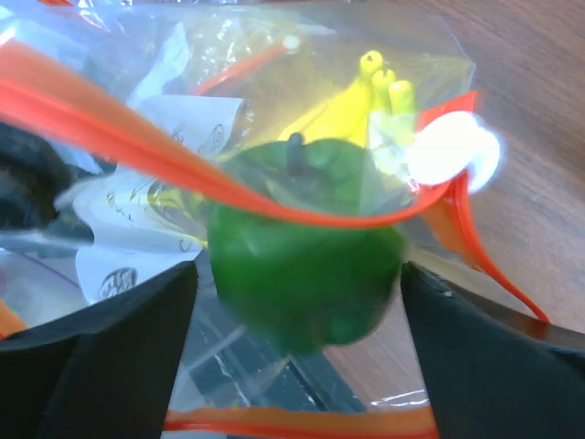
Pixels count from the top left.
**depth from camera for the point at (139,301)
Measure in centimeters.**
The camera is 10.0 cm from the point at (139,301).

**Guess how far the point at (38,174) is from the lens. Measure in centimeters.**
I'd say 6.6 cm.

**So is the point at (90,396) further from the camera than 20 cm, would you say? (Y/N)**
N

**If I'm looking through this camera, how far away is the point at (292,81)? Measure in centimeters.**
Looks like 32.2 cm.

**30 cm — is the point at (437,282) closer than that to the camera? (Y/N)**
Y

